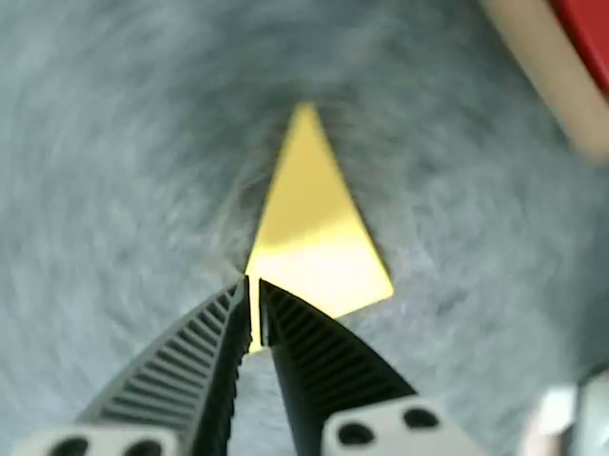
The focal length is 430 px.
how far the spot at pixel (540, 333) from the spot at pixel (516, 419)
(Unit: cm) about 4.0 cm
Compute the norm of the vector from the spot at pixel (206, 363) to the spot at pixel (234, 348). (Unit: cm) about 1.3 cm
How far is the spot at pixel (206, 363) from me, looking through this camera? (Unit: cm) about 9.2 cm
